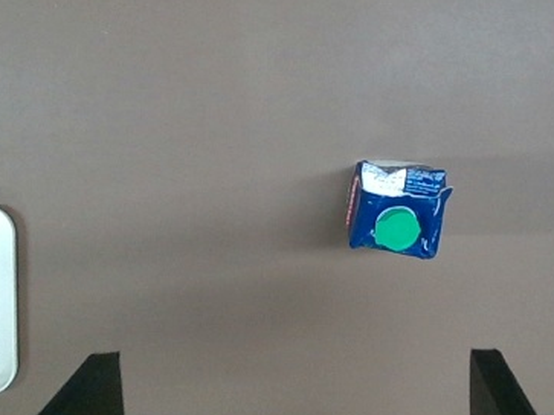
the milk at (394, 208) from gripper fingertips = 27.0 centimeters
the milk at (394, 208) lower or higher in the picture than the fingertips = higher
